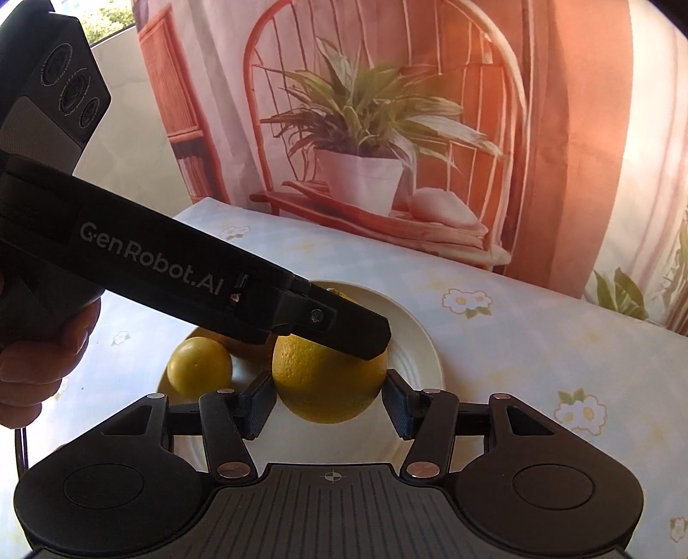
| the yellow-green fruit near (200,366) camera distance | 192 millimetres |
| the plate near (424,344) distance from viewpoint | 202 millimetres |
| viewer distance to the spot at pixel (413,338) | 211 millimetres |
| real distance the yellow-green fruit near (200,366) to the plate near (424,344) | 145 millimetres |
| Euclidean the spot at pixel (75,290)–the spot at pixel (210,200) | 513 millimetres |
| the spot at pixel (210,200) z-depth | 537 millimetres |
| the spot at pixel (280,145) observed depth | 462 millimetres |
